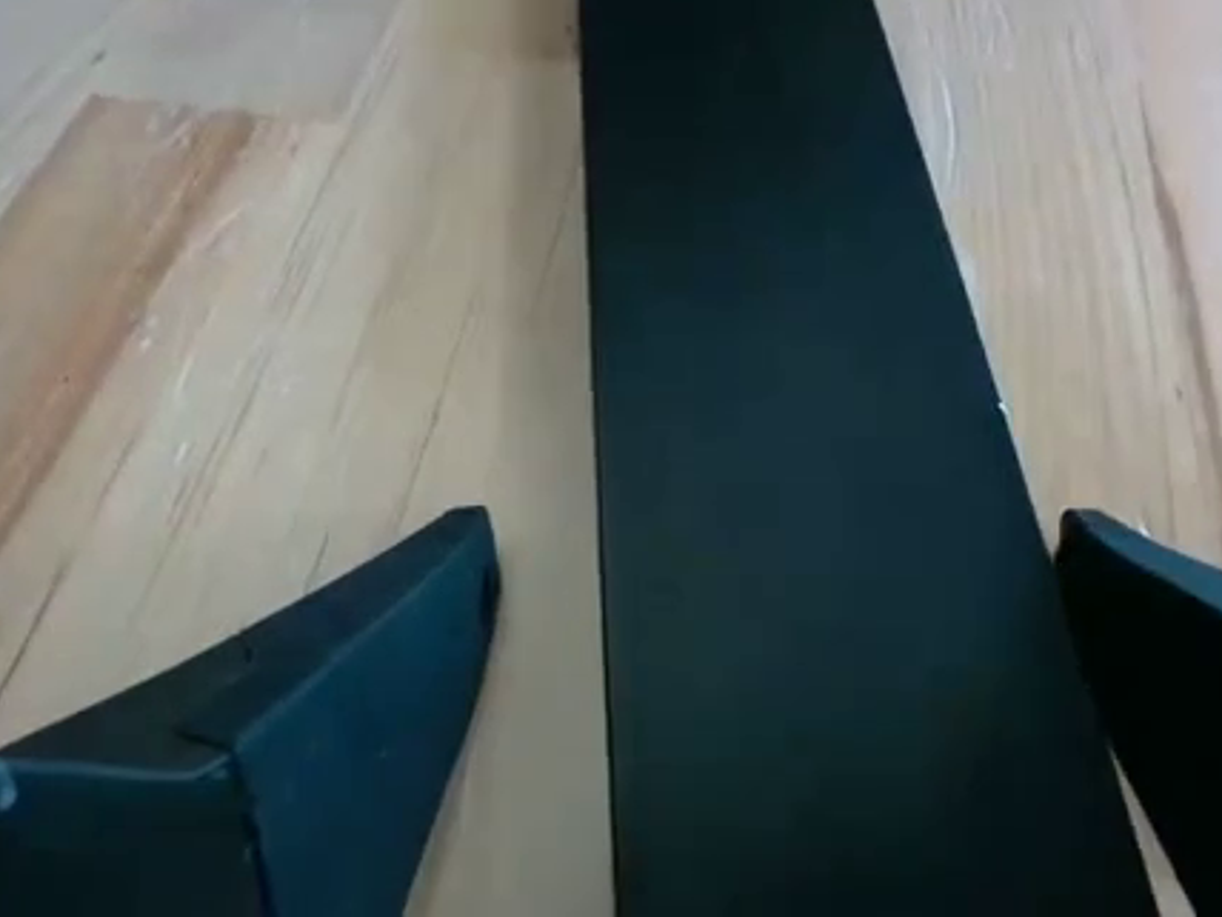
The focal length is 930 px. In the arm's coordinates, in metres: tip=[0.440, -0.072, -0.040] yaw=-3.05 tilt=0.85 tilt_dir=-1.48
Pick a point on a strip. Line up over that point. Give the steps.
Strip: at (778, 404)
Spot straight below the gripper: (787, 560)
Gap right in the image ≈ -0.002 m
Gap up in the image ≈ 0.014 m
Image right, in the arm's axes = (cos(yaw), sin(yaw)) = (cos(-3.05), sin(-3.05)) = (-0.996, -0.091)
Image up, in the arm's axes = (-sin(yaw), cos(yaw)) = (0.091, -0.996)
Move = gap right * image right + gap up * image up = -0.002 * (-0.996, -0.091) + 0.014 * (0.091, -0.996) = (0.003, -0.014) m
Goal = tip + move = (0.440, -0.072) + (0.003, -0.014) = (0.443, -0.086) m
Distance to move = sqrt(0.003^2 + (-0.014)^2) = 0.014 m
Already lined up (within 0.02 m)? 0.014 < 0.02, so yes
